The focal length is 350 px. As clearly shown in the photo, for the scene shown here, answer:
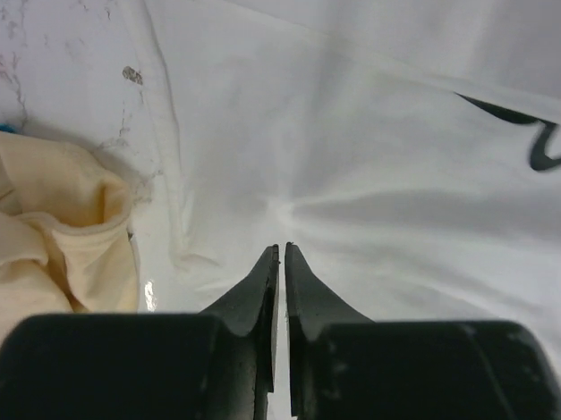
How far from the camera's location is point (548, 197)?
6.10 inches

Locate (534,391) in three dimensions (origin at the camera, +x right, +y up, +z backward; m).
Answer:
(0.022, -0.016, -0.030)

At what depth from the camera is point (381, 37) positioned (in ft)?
0.43

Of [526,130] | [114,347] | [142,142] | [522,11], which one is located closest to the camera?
[114,347]

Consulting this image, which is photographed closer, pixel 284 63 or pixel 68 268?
pixel 284 63

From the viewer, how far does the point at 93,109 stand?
6.49 inches

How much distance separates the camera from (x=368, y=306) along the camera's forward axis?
209 millimetres

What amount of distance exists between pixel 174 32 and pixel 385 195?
11.6 centimetres

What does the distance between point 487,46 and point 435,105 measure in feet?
0.09

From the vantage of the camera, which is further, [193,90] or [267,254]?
[193,90]

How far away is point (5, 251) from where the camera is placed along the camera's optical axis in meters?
0.15

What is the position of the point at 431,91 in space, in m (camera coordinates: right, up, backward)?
(0.060, 0.047, -0.139)

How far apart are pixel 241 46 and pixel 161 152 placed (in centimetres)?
6.5

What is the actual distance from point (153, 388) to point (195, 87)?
142 mm

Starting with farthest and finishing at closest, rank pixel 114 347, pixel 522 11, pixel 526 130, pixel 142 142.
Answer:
pixel 142 142, pixel 526 130, pixel 522 11, pixel 114 347

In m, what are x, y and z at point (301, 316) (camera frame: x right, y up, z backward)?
(0.004, -0.023, -0.075)

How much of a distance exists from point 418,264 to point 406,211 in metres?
0.04

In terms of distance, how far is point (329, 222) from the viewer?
0.591 feet

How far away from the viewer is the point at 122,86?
157mm

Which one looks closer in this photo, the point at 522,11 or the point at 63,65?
the point at 522,11

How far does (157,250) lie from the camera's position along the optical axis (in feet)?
0.69

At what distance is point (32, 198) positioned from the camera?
0.17m

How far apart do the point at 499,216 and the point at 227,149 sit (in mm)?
133
